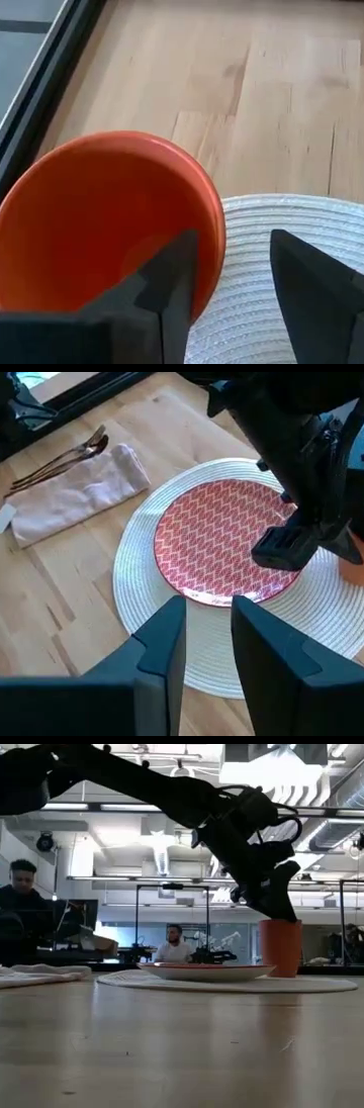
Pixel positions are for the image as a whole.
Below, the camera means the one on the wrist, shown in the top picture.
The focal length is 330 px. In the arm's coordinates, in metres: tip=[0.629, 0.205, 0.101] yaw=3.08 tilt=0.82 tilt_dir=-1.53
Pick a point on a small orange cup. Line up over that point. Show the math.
Small orange cup: pixel (95, 228)
Where the gripper would land: (234, 242)
Error right in the picture ≈ -0.060 m
Error up in the picture ≈ 0.014 m
Picture right, in the arm's axes = (cos(yaw), sin(yaw)) = (cos(3.08), sin(3.08)) = (-0.998, 0.062)
Picture up, in the arm's axes = (-sin(yaw), cos(yaw)) = (-0.062, -0.998)
Move = error right × picture right + error up × picture up = -0.060 × (-0.998, 0.062) + 0.014 × (-0.062, -0.998) = (0.059, -0.018) m
Target = tip + move = (0.629, 0.205) + (0.059, -0.018) = (0.688, 0.187) m
Distance to move = √(0.059² + (-0.018)²) = 0.062 m
Lined up to begin with (within 0.02 m)? 0.062 ≥ 0.02, so no
